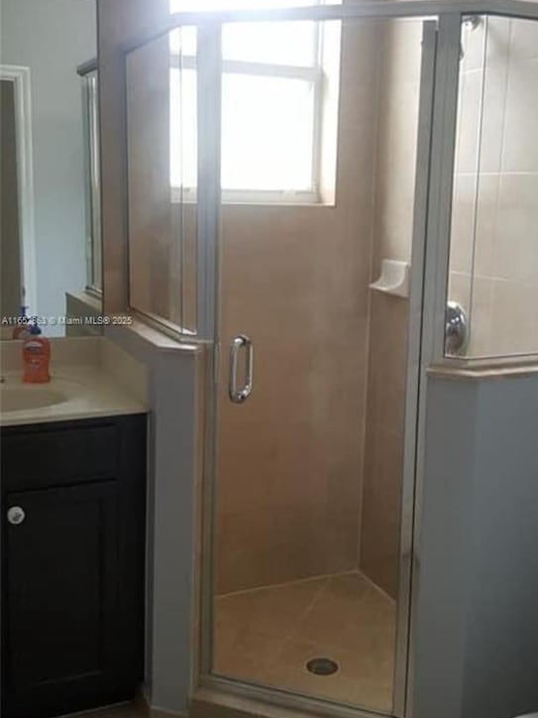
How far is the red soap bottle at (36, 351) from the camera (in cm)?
253.3
